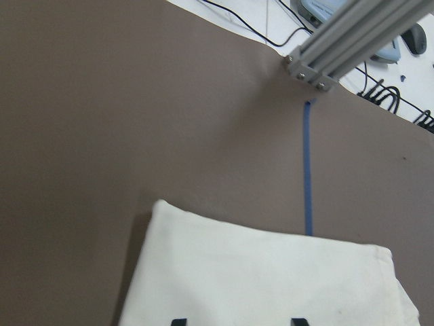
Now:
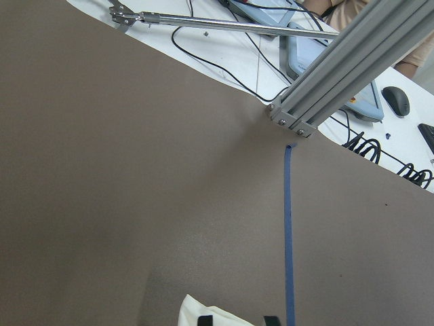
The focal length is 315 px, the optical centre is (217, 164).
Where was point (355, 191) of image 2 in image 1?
[374, 147]
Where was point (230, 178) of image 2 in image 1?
[248, 144]
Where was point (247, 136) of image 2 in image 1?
[263, 94]
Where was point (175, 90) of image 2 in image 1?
[185, 46]
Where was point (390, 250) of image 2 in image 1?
[407, 206]
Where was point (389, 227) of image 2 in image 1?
[407, 181]
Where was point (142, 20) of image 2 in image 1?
out of view
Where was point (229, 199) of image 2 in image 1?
[249, 166]
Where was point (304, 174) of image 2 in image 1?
[323, 133]
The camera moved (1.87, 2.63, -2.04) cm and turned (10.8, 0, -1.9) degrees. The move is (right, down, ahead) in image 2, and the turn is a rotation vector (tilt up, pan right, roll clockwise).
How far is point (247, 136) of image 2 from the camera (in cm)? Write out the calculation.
Same point in image 1: (263, 94)
Lens distortion: small
Without the rotation = (263, 94) rotated by (-10.8, 0, 1.9) degrees = (263, 156)
Parallax in y = 156 - 136 = 20 px
Pixels from centre = 156 - 164 = -8 px
Depth = (focal length × move down - pixels from centre × move ahead) / parallax = (315 × 2.63 - (-8) × (-2.04)) / 20 = (828.45 - 16.32) / 20 = 812.13 / 20 = 40.6 cm
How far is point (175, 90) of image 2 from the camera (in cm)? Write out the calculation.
Same point in image 1: (185, 46)
Lens distortion: small
Without the rotation = (185, 46) rotated by (-10.8, 0, 1.9) degrees = (189, 109)
Parallax in y = 109 - 90 = 19 px
Pixels from centre = 109 - 164 = -55 px
Depth = (focal length × move down - pixels from centre × move ahead) / parallax = (315 × 2.63 - (-55) × (-2.04)) / 19 = (828.45 - 112.2) / 19 = 716.25 / 19 = 37.7 cm
